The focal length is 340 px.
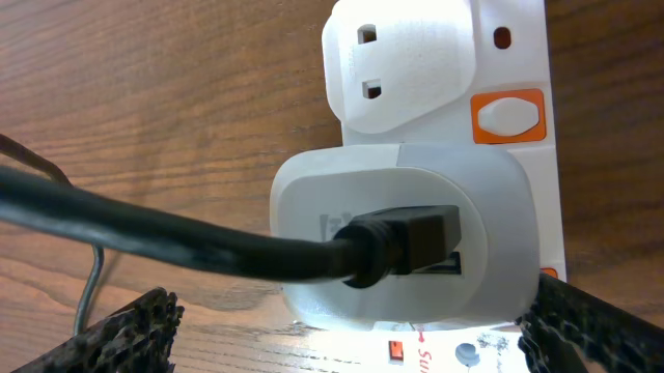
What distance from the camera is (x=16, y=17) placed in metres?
0.225

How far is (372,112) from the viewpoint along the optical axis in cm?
10.8

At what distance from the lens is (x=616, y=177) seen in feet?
0.354

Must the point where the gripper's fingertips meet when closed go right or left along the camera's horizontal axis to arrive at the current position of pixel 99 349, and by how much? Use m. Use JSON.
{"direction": "left", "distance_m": 0.045}

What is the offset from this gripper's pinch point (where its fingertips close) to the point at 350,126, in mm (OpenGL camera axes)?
(7, 54, -17)

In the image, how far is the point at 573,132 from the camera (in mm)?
112

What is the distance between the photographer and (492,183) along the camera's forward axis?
0.234 feet

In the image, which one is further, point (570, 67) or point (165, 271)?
point (165, 271)

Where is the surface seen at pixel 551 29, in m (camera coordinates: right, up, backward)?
(0.076, 0.053, -0.113)

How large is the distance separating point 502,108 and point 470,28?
0.025 m

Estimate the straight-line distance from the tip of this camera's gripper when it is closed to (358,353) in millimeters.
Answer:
63

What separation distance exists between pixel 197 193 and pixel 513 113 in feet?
0.478

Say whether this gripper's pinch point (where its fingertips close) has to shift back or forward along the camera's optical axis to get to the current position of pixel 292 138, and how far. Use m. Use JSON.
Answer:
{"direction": "forward", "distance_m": 0.057}

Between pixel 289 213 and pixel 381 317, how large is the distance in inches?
1.33

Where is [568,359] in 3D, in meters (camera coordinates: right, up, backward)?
(0.050, -0.037, -0.070)

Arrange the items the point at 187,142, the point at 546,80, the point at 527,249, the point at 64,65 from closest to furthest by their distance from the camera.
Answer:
the point at 527,249 → the point at 546,80 → the point at 187,142 → the point at 64,65

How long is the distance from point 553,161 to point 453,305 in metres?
0.056

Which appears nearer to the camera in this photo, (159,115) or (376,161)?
(376,161)

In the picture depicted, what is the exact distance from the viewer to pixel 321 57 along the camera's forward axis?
5.74 inches

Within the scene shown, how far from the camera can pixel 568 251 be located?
11.4cm

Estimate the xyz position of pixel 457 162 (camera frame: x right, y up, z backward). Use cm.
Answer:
(2.8, 0.5, -7.4)

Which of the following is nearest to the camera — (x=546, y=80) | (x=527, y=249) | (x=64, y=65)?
(x=527, y=249)

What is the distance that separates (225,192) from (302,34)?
0.083 metres

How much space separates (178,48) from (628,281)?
214 mm

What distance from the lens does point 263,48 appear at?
15.6 centimetres

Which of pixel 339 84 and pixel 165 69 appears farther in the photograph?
pixel 165 69

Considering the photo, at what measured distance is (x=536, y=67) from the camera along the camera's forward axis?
0.096 meters
